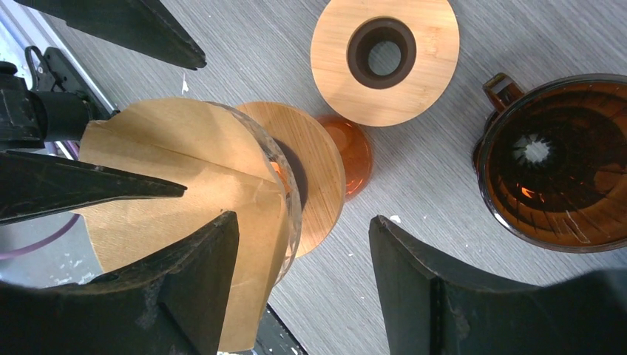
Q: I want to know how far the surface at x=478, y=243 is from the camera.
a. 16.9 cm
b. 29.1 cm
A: b
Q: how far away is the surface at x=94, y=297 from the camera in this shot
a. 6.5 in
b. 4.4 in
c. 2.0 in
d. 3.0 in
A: c
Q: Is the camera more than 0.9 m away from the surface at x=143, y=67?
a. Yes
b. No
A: b
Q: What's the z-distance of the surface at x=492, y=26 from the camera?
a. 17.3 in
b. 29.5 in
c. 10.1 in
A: c
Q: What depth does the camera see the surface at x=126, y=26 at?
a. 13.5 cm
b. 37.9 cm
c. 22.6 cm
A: a
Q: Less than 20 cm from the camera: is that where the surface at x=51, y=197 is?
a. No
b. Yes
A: b
